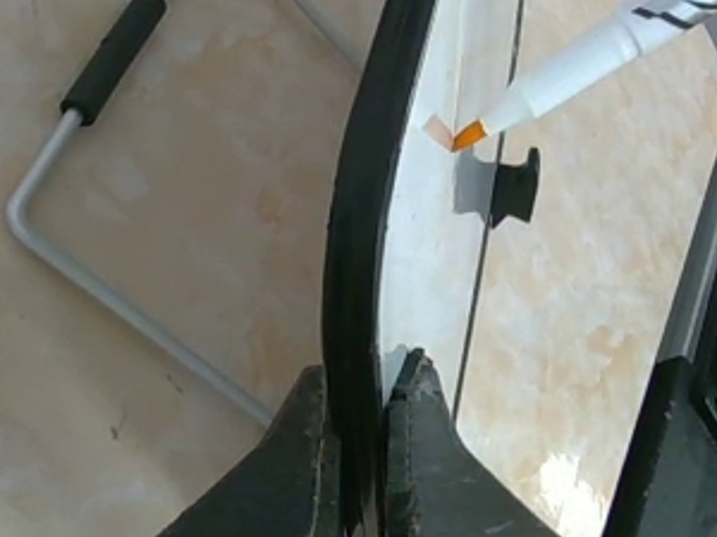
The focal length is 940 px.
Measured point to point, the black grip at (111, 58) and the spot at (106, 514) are 13 cm apart.
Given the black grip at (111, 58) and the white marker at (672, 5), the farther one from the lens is the black grip.
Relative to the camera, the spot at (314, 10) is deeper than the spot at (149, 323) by 10 cm.
